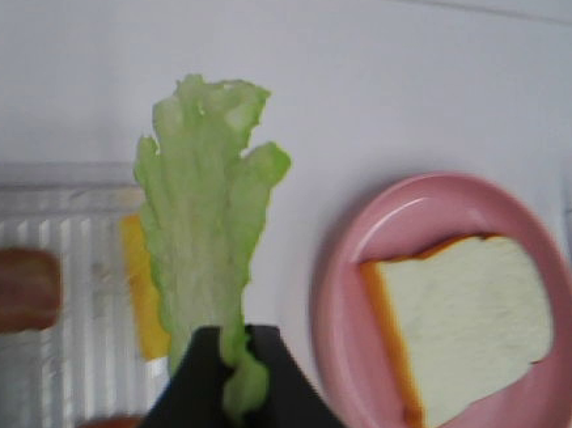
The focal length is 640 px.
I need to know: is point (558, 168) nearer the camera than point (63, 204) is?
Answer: No.
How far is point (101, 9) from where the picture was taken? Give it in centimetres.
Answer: 38.2
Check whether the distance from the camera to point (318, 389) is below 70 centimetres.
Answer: Yes.
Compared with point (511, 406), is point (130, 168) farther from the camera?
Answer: No.
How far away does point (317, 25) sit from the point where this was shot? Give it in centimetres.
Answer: 45.5
